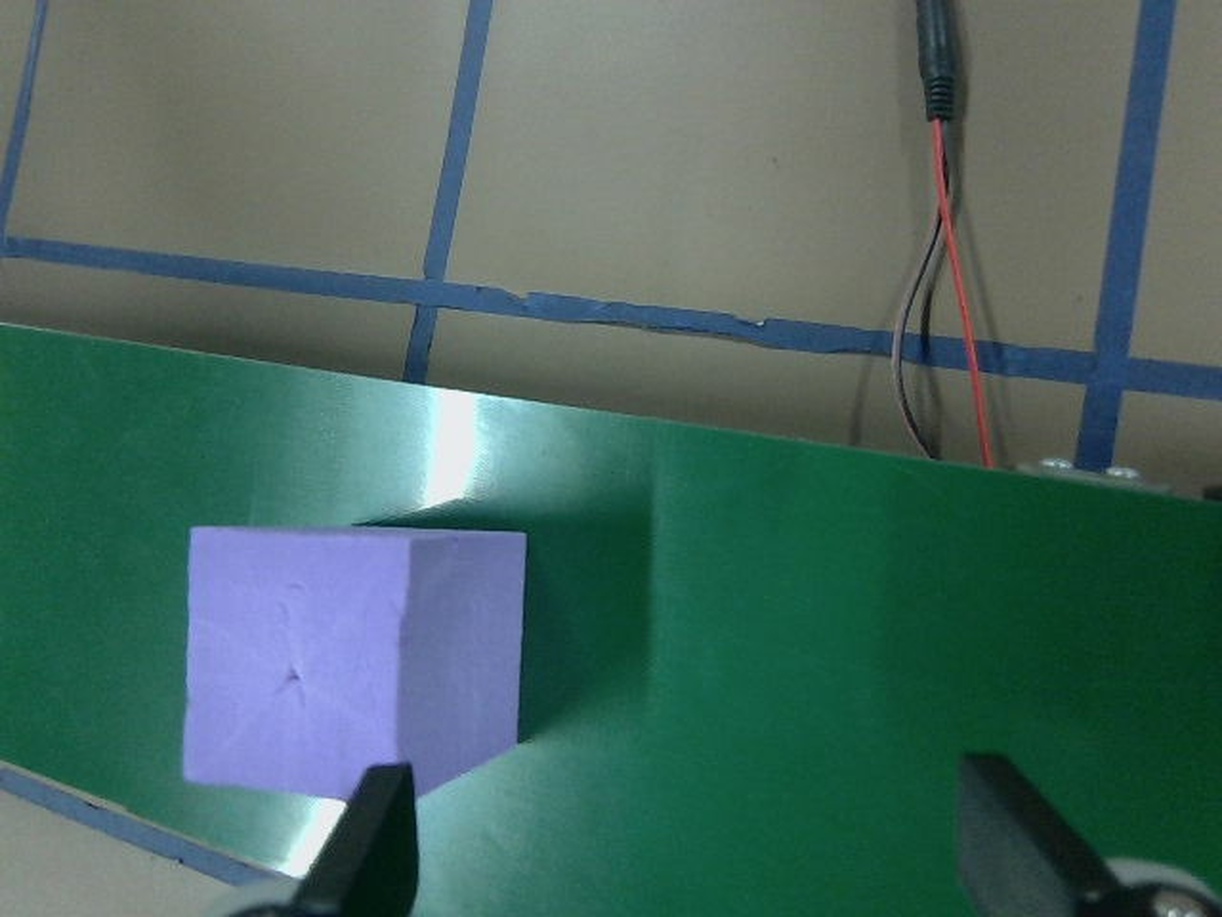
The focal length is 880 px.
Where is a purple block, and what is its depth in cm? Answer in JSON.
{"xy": [354, 660], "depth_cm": 19.8}
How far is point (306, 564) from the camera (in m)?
0.203
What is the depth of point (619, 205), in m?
0.322
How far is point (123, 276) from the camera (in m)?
0.395
